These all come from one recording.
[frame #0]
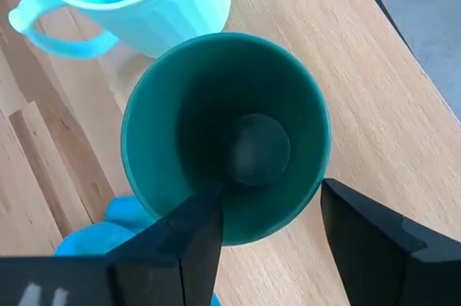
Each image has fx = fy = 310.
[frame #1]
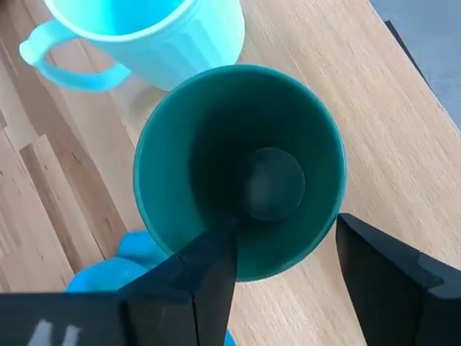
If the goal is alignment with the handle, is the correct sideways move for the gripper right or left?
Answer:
Left
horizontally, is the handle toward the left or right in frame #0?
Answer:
Left
